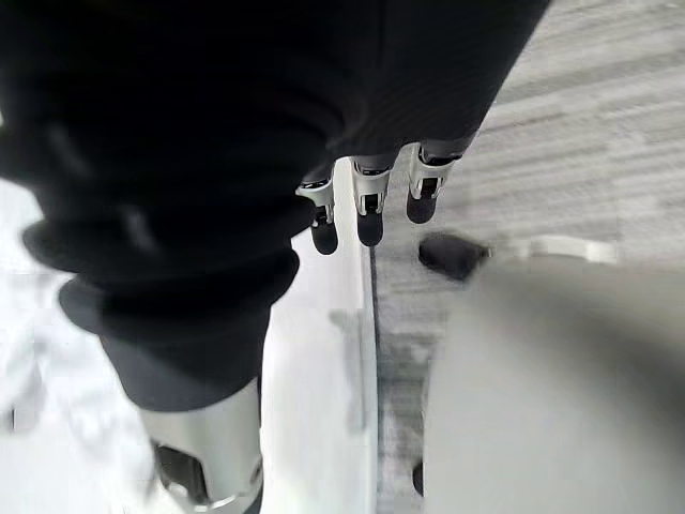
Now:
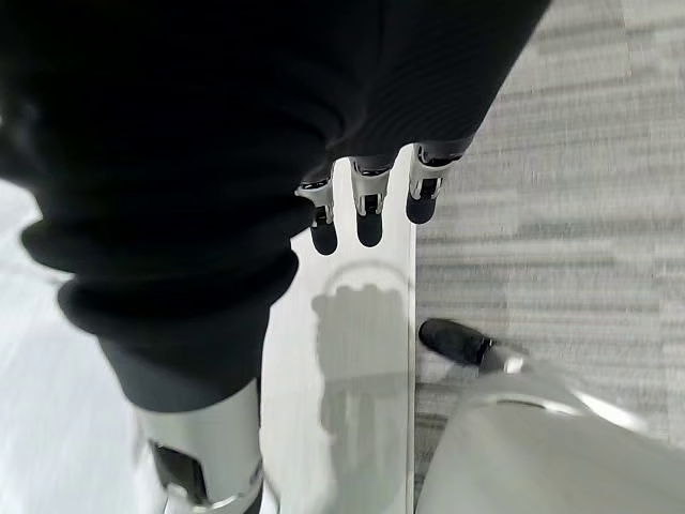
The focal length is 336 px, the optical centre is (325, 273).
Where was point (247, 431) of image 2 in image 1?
on the gripper
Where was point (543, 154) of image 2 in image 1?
hidden
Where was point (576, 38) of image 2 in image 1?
out of view
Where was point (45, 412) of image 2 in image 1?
hidden
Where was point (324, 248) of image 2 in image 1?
on the gripper
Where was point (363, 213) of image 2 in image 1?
on the gripper
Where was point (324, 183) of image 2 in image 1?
on the gripper
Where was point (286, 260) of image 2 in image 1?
on the gripper
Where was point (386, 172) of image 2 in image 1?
on the gripper
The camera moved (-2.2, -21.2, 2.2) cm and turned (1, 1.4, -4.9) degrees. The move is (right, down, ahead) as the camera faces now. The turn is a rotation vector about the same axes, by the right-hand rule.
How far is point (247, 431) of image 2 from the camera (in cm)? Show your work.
Match in image 1: it moves with the camera, so can't triangulate
Depth by eye ≈ 7.1 cm
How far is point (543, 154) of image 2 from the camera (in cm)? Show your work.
Match in image 1: hidden, so can't triangulate
Depth by eye ≈ 60.6 cm
